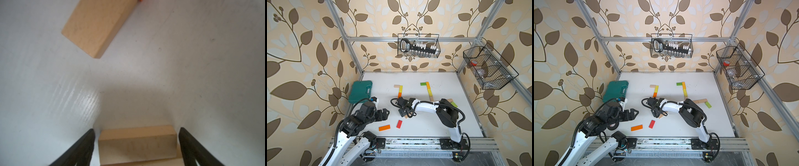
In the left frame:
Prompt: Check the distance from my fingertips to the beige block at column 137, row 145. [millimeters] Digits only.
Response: 11

